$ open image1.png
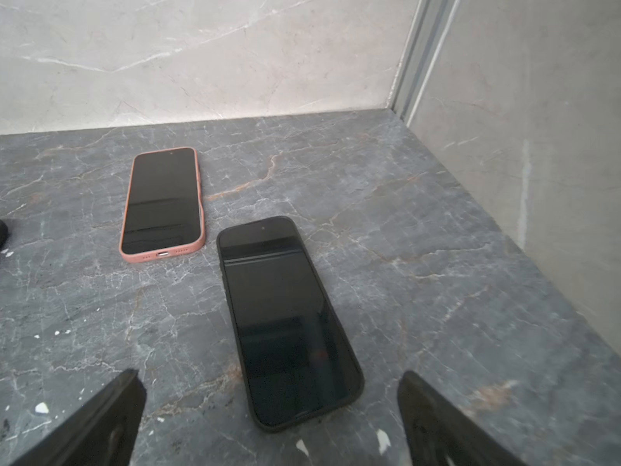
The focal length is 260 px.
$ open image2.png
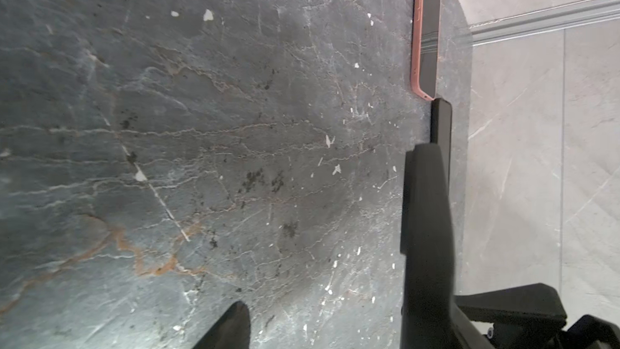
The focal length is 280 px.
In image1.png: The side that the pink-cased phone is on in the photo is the left.
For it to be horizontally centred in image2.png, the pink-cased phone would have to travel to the left.
